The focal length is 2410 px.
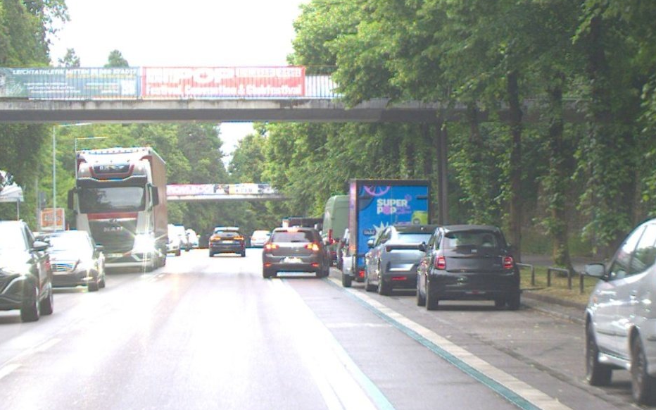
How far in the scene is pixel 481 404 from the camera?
21.0 m

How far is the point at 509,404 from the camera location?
806 inches

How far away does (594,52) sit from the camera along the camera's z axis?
4379 centimetres

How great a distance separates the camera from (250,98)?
2918 inches

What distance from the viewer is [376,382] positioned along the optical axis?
23.2 meters

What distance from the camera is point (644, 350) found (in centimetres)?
2071

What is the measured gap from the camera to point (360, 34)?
69544 mm

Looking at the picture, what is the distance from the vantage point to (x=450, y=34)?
57726mm

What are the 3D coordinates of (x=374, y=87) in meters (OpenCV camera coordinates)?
(1.32, -3.32, 69.00)

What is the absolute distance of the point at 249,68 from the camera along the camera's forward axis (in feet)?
243

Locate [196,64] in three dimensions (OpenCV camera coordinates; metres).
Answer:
(-4.07, -4.28, 74.19)
